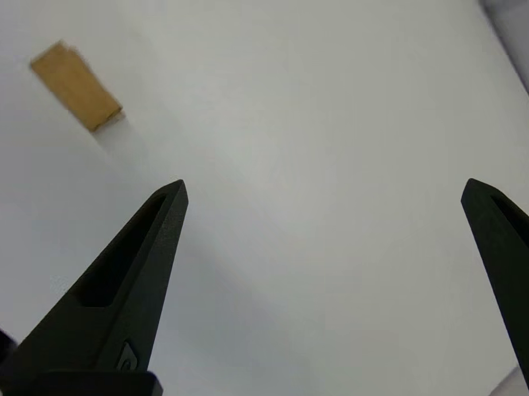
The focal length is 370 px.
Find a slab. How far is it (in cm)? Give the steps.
Pixel: (75, 86)
Edges: (60, 102), (95, 74)
Apparent span = sqrt((95 - 60)^2 + (102 - 74)^2) = 45 px
True span ≈ 3.5 cm
Depth = focal length * true span / apparent span = 370 * 3.5 / 45 = 28.8 cm
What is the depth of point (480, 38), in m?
0.439
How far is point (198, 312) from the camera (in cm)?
37.1
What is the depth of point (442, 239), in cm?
44.6
